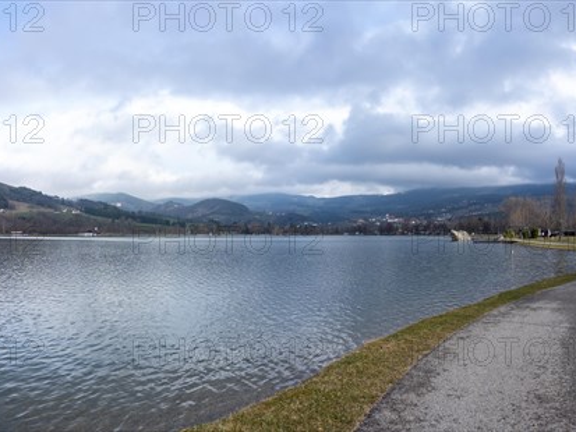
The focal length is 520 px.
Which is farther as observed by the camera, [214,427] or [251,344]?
[251,344]

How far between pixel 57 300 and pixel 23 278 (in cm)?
1585

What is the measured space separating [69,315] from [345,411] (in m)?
20.4

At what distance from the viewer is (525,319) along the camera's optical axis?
19.1 m

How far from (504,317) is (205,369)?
11.4 meters

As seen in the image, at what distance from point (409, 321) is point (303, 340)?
603cm

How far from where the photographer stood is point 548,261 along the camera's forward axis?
63.6 m

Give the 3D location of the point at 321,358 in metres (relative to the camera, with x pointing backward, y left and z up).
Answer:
(-17.49, -1.11, -4.78)

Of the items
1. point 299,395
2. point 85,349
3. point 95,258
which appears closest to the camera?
point 299,395

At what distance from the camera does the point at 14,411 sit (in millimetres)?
12751

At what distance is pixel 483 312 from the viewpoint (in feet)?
71.0

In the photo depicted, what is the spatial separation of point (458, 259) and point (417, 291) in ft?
129

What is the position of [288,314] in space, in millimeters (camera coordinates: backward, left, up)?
(-26954, 13, -5084)

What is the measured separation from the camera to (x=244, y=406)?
1285cm

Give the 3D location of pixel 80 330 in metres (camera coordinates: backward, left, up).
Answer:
(-22.40, 9.06, -5.02)

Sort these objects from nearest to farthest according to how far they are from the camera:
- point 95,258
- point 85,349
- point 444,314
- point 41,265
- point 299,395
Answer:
1. point 299,395
2. point 85,349
3. point 444,314
4. point 41,265
5. point 95,258

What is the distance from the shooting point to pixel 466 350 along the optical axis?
14.4m

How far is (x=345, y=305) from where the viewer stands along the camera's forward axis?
29.5 m

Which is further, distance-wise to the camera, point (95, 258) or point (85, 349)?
point (95, 258)

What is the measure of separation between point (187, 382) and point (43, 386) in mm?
4075

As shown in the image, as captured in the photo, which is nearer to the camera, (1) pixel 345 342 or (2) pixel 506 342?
(2) pixel 506 342

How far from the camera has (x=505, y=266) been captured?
189 feet

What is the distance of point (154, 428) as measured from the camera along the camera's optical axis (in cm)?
1163
